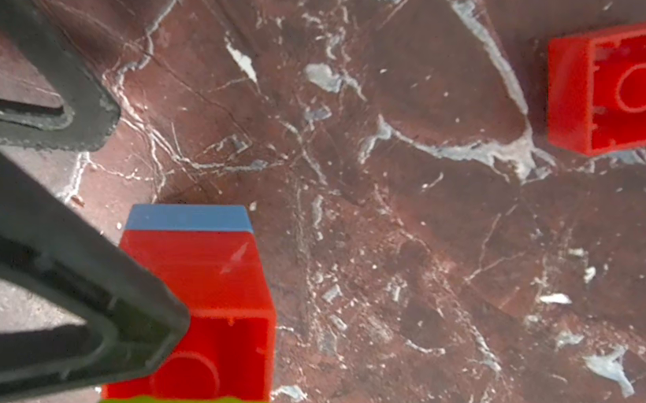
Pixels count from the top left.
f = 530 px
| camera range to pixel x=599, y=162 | 0.22m |
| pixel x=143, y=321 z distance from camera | 0.08m |
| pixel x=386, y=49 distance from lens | 0.19m |
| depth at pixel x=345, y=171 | 0.20m |
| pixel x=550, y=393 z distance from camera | 0.24m |
